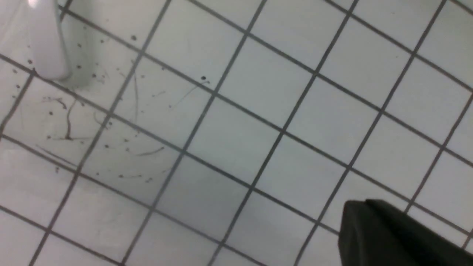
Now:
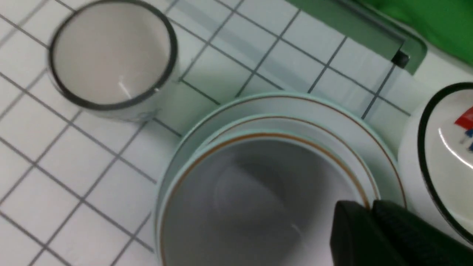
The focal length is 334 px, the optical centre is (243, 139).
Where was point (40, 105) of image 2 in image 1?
out of view
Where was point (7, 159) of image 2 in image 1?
out of view
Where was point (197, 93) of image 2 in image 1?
out of view
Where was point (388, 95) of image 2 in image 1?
out of view
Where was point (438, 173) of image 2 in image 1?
out of view
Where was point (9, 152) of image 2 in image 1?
out of view
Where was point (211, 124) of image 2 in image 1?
out of view
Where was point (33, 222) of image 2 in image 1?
out of view
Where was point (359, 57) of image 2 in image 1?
out of view
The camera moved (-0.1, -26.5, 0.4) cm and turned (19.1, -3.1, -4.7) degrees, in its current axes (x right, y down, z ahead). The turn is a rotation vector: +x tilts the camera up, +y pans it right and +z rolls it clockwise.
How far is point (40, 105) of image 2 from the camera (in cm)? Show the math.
Same point in image 1: out of view, so can't triangulate
Depth ≈ 27.0 cm
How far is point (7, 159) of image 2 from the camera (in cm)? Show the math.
Same point in image 1: out of view, so can't triangulate
Depth ≈ 25.7 cm
